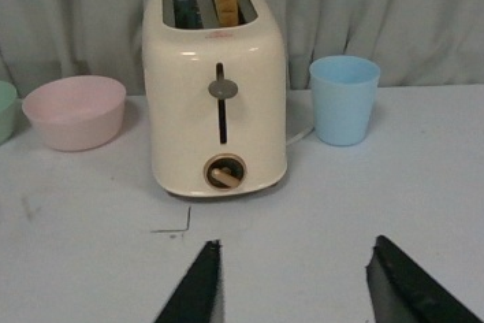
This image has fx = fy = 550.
(1) Suppose this picture is shown in an ordinary, unmirrored preview. Does the blue cup appear on the right or left side of the toaster? Format: JSON
Solution: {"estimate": "right"}
(2) If a robot misplaced the blue cup onto the toaster's location, which direction in the image fixes it, left or right? Format: JSON
Solution: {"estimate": "right"}
